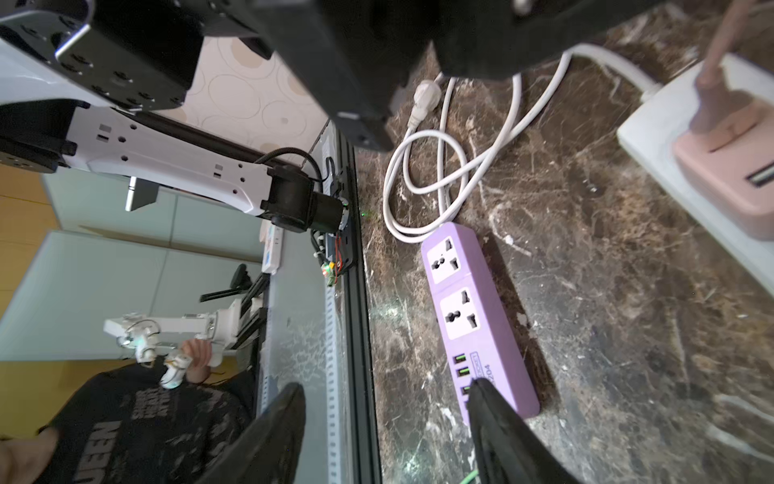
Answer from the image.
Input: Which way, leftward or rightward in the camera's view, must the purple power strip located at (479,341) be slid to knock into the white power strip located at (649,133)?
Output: rightward
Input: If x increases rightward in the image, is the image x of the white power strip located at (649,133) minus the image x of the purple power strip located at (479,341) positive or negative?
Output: positive
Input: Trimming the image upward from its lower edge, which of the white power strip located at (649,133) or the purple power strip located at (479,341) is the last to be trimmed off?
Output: the white power strip
